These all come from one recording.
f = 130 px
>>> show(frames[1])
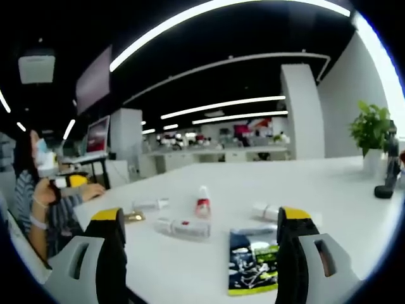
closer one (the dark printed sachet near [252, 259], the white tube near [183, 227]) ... dark printed sachet
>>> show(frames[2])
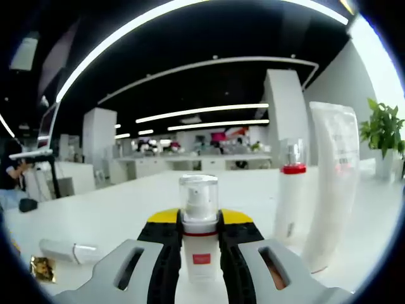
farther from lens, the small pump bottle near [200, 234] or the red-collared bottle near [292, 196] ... red-collared bottle
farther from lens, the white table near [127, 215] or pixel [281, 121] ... pixel [281, 121]
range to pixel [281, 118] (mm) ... 2223
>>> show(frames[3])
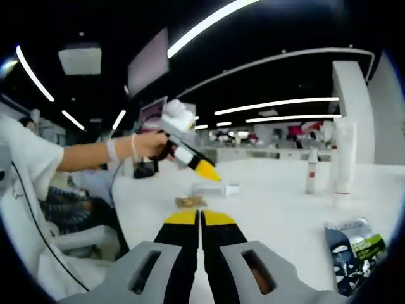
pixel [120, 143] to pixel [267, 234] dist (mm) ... 336
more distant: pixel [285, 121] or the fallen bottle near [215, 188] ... pixel [285, 121]
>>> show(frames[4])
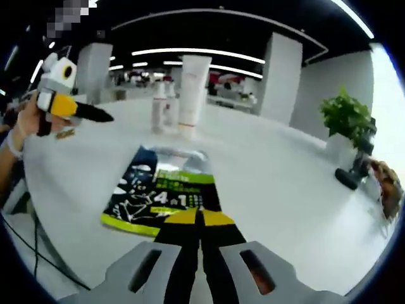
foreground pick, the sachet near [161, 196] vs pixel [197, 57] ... sachet near [161, 196]
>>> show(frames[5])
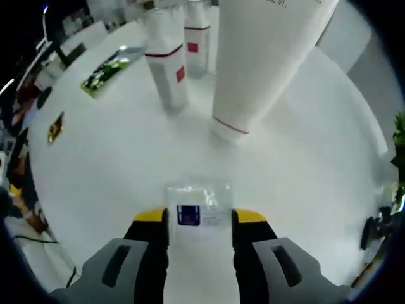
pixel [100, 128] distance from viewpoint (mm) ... 151
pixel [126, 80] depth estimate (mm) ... 182
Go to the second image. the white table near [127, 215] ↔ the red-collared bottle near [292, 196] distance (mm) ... 351
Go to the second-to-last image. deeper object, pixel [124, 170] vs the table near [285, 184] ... table near [285, 184]
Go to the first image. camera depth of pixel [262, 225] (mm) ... 249
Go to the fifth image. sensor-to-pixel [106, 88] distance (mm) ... 178
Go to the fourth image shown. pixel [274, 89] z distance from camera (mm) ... 2187
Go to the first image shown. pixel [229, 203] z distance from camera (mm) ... 398
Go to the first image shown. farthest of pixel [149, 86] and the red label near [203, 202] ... pixel [149, 86]
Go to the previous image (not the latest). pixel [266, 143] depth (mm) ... 380
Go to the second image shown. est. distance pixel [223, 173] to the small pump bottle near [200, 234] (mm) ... 783
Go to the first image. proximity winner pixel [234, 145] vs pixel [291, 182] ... pixel [291, 182]
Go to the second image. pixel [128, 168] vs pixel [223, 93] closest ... pixel [128, 168]
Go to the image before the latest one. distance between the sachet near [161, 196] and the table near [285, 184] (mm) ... 200
